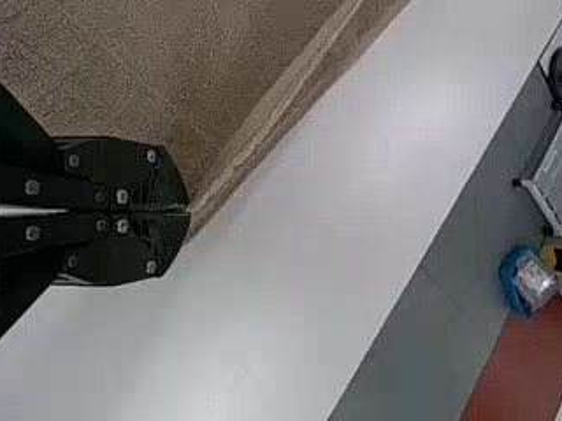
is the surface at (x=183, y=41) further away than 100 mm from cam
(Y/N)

Y

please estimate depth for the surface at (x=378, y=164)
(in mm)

316 mm

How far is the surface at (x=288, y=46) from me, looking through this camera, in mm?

274 mm

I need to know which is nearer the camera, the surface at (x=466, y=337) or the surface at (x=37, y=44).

the surface at (x=37, y=44)

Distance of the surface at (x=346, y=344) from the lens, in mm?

314 mm

